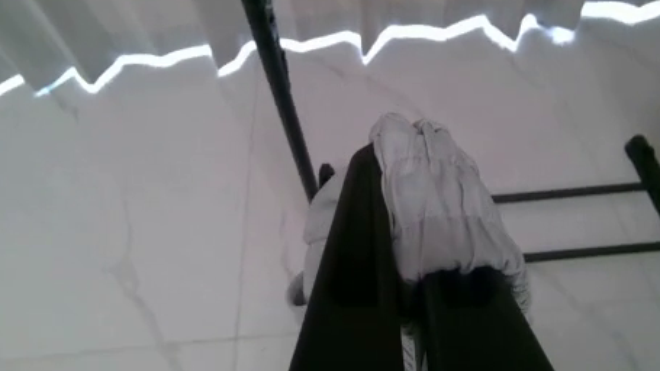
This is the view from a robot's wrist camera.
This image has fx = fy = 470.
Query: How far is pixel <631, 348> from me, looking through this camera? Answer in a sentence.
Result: The depth of pixel <631, 348> is 82.6 cm.
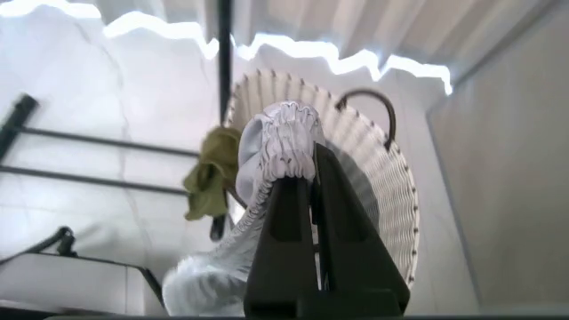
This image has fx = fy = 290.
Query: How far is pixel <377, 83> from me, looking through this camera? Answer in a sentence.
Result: The depth of pixel <377, 83> is 130.7 cm.
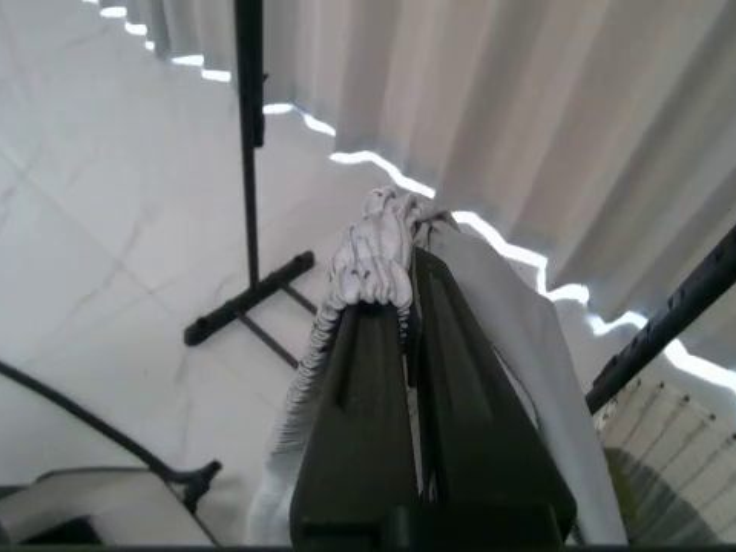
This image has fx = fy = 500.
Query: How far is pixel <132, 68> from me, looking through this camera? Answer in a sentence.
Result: The depth of pixel <132, 68> is 193.5 cm.
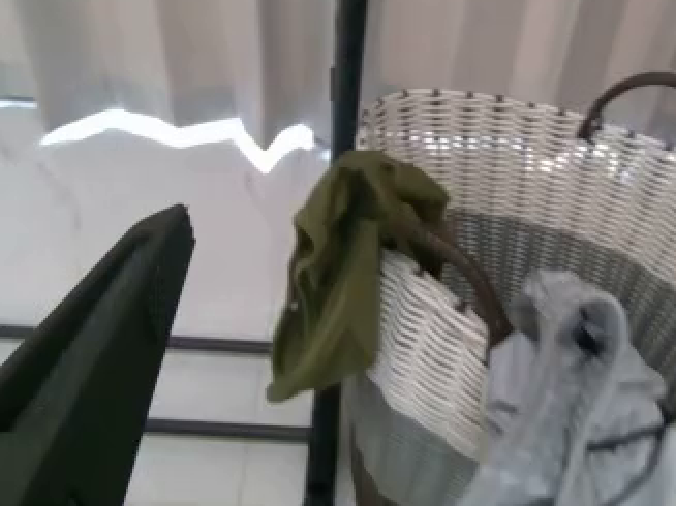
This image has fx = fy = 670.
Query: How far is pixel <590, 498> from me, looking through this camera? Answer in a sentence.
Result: The depth of pixel <590, 498> is 42.6 cm.
